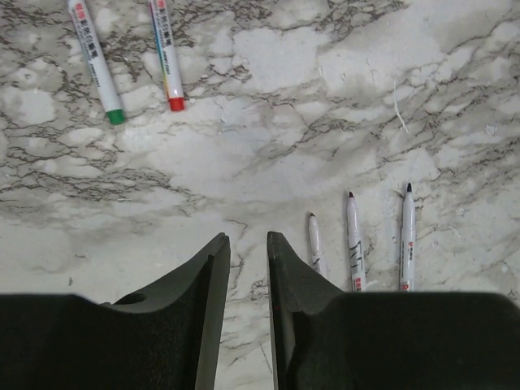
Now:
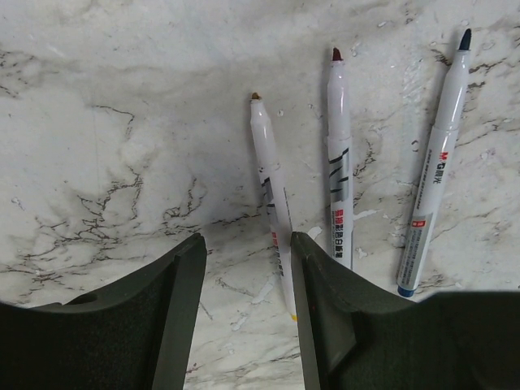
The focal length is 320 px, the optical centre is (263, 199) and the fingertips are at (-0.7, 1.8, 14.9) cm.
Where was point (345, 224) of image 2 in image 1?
[362, 288]
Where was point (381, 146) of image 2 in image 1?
[376, 240]
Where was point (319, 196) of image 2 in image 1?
[344, 271]
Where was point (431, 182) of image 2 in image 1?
[406, 260]
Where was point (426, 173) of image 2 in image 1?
[403, 255]
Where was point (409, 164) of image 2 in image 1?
[393, 250]
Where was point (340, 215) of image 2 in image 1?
[358, 281]
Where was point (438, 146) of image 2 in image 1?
[406, 238]
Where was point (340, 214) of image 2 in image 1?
[358, 281]
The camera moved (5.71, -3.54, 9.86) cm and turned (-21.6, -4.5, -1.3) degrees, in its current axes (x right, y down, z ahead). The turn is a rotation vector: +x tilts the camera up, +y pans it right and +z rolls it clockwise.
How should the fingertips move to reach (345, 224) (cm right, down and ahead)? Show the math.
In image 1: (362, 288)
Lens distortion: small
With the camera's turn undone = (362, 288) rotated by (21.6, 4.5, 1.3) degrees = (386, 168)
Parallax in y = 168 - 224 = -56 px
Pixels from centre = 168 - 199 = -31 px
Depth = (focal length * move down - pixels from centre * move ahead) / parallax = (320 * (-3.54) - (-31) * 9.86) / (-56) = (-1132.8 - (-305.66)) / (-56) = -827.14 / (-56) = 14.8 cm
Right of the camera = (x - centre x) * depth / focal length = (345 - 263) * 14.8 / 320 = 3.8 cm
Down from the camera = (y - centre y) * depth / focal length = (224 - 199) * 14.8 / 320 = 1.2 cm
From the fingertips = (right, down, depth) - fingertips = (3.8, 1.2, 14.8) - (-0.7, 1.8, 14.9) = (4.5, -0.6, -0.1) cm
Between the fingers? maybe
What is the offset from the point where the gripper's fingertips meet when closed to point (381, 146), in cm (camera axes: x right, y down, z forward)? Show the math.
In image 1: (376, 240)
Lens distortion: small
With the camera's turn undone = (376, 240) rotated by (21.6, 4.5, 1.3) degrees = (409, 120)
Parallax in x = 409 - 381 = 28 px
Pixels from centre = 409 - 263 = 146 px
Depth = (focal length * move right - pixels from centre * move ahead) / parallax = (320 * 5.71 - 146 * 9.86) / 28 = (1827.2 - 1439.56) / 28 = 387.64 / 28 = 13.8 cm
Right of the camera = (x - centre x) * depth / focal length = (381 - 263) * 13.8 / 320 = 5.1 cm
Down from the camera = (y - centre y) * depth / focal length = (146 - 199) * 13.8 / 320 = -2.3 cm
From the fingertips = (right, down, depth) - fingertips = (5.1, -2.3, 13.8) - (-0.7, 1.8, 14.9) = (5.8, -4.1, -1.1) cm
Between the fingers? no
